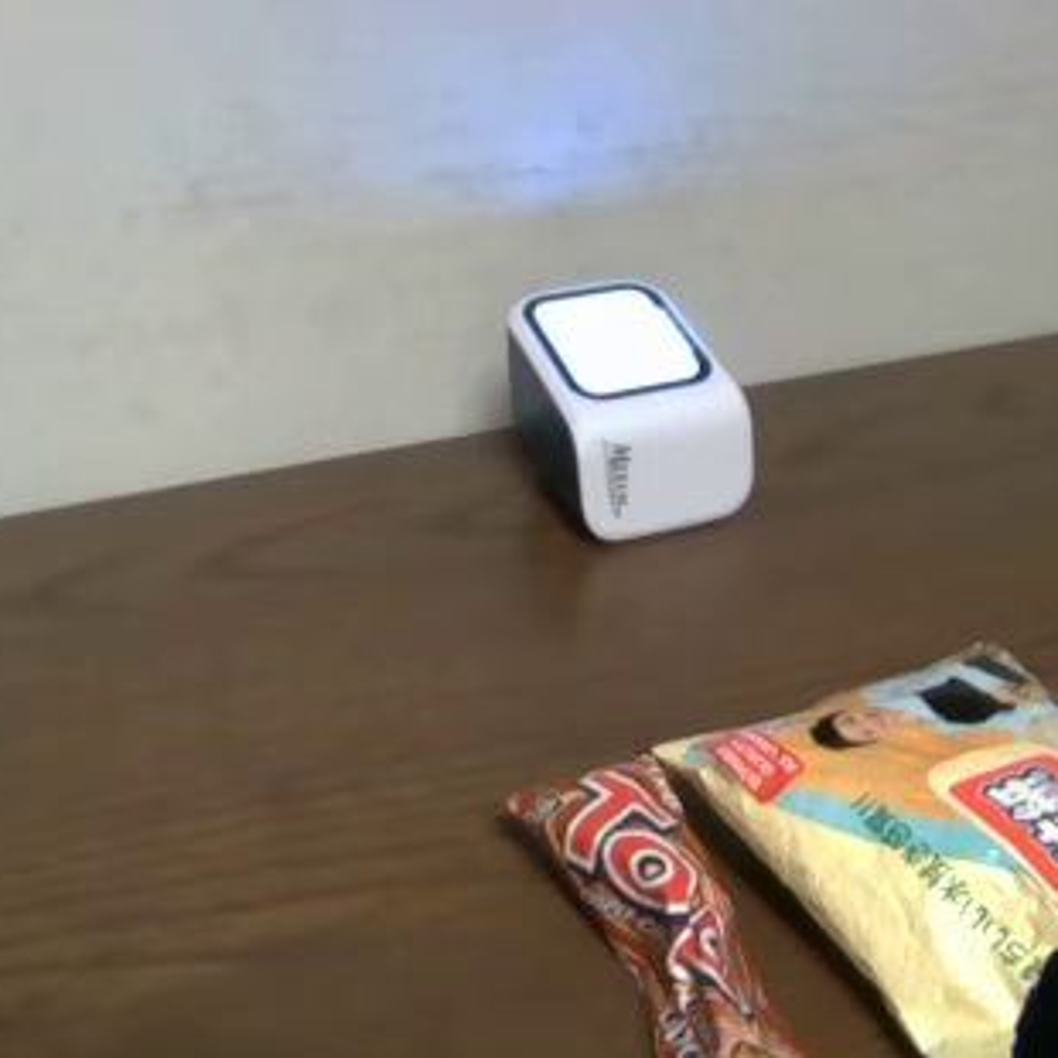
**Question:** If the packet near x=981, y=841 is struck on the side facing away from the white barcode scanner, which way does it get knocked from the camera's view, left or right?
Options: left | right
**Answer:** left

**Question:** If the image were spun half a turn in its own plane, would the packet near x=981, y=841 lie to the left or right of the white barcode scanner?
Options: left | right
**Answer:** left

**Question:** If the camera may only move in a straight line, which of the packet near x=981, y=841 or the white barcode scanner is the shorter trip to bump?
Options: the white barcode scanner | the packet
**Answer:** the packet

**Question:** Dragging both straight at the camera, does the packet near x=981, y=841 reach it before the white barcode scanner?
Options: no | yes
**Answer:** yes

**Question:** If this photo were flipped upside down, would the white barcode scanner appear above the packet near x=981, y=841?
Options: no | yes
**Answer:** no

